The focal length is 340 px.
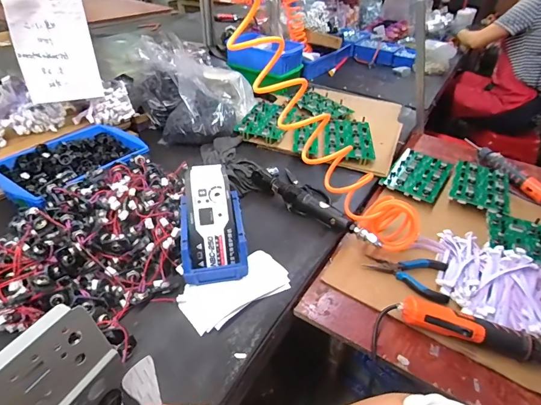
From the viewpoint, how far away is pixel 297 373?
111.6 centimetres

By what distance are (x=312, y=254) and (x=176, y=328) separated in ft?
0.851

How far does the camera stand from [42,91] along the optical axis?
77.1 centimetres

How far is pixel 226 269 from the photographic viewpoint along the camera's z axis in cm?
54.4

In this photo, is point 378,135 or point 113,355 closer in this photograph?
point 113,355

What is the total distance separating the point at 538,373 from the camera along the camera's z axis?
18.79 inches

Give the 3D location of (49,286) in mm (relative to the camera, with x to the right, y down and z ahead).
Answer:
(-298, 114, 480)

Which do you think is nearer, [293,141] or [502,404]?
[502,404]

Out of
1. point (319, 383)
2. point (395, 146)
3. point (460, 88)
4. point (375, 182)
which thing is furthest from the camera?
point (460, 88)

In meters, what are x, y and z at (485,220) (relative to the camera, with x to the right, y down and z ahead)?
(0.493, 0.042, 0.746)

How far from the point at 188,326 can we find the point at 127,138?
0.474m

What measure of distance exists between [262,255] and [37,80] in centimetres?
61.7

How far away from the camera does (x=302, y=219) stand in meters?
0.691

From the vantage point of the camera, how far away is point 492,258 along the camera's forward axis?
62.0 cm

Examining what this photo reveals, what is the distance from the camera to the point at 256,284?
0.559 m

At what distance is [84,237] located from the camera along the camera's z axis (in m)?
0.541

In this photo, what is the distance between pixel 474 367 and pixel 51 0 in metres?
1.038

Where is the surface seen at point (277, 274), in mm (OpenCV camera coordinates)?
(13, 123, 578)

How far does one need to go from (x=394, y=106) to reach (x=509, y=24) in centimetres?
133.5

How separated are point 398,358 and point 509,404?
0.520 ft

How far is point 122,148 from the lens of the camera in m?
0.781

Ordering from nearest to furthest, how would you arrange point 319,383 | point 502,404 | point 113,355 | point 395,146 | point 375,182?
point 113,355, point 502,404, point 375,182, point 395,146, point 319,383
